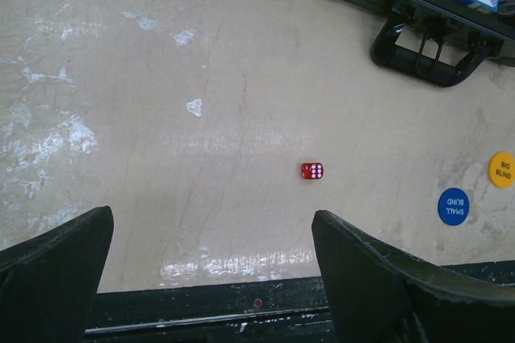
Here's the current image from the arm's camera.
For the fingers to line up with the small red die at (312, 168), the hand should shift 0.095m right.
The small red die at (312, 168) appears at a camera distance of 0.361m.
